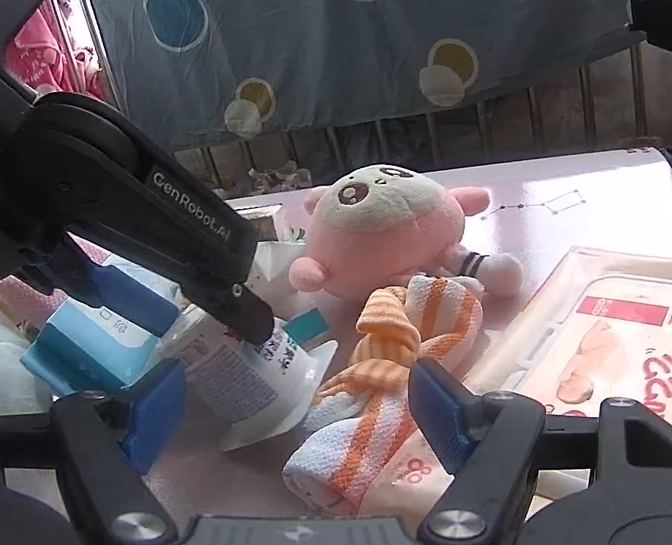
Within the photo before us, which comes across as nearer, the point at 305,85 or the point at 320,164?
the point at 305,85

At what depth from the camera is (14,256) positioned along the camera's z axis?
14.9cm

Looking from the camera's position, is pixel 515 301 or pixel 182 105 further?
pixel 182 105

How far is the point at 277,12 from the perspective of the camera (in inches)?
52.32

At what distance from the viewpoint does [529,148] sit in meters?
1.406

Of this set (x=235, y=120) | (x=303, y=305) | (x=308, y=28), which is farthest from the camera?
(x=235, y=120)

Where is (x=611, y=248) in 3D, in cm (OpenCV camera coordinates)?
(17.4, -1.3, 31.4)

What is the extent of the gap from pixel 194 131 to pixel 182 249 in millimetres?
1565

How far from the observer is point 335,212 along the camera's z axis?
12.11 inches

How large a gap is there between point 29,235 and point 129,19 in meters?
1.599

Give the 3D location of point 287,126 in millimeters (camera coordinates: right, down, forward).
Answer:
(-137, -415, 1514)

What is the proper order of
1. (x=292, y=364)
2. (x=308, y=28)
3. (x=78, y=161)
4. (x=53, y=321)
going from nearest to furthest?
(x=78, y=161) → (x=292, y=364) → (x=53, y=321) → (x=308, y=28)

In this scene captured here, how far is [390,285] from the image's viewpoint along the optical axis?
0.300 metres

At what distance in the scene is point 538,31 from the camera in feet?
3.833

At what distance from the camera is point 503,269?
0.297 metres

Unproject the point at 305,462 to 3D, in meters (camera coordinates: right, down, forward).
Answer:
(-0.011, 0.073, 0.200)

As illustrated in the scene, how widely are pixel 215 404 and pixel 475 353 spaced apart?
13.0cm

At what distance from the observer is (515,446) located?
7.6 centimetres

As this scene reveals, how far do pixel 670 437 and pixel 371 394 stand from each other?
16.2cm

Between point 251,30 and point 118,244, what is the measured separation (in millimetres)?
1396

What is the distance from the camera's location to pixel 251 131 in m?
1.556

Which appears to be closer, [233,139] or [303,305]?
[303,305]

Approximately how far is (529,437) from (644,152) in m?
0.416
